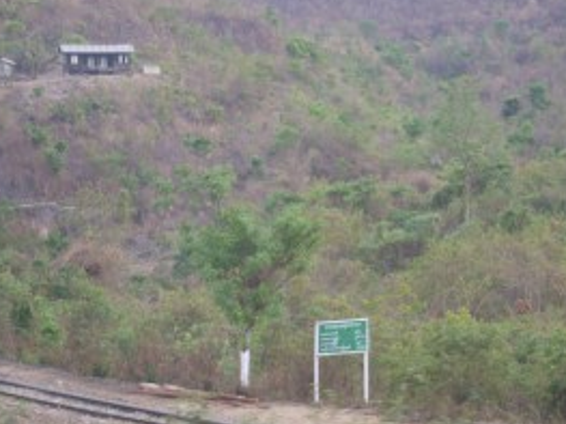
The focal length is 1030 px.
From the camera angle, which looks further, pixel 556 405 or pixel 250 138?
pixel 250 138

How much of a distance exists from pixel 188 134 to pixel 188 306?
82.5 ft

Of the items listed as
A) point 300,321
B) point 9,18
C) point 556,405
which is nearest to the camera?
point 556,405

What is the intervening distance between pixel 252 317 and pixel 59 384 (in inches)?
161

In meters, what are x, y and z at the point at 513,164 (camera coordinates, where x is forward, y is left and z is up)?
(40.70, -9.17, 1.89)

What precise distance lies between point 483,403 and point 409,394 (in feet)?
4.27

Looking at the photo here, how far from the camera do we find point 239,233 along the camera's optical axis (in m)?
20.3

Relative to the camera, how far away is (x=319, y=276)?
1197 inches

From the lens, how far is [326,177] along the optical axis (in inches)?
1847

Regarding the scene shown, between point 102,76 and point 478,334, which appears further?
point 102,76

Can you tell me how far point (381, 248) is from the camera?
3264 centimetres

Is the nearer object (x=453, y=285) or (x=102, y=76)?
(x=453, y=285)

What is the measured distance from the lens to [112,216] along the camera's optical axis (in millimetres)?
42046

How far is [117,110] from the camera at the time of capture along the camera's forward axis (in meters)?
49.6

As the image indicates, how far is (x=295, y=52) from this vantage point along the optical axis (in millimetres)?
63175

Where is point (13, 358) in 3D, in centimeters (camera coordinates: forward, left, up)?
(2460, 623, -342)

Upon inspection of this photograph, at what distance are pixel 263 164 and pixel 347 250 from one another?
15861 millimetres

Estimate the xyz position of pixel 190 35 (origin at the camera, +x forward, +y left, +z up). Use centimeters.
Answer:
(6149, 535, 1029)

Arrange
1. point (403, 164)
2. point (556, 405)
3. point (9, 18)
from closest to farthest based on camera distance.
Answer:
point (556, 405), point (403, 164), point (9, 18)

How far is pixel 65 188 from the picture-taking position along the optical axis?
44.2 metres

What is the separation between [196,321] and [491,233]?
10.6 m

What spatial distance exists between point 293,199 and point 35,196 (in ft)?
35.6

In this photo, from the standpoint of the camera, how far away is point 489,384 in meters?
18.1
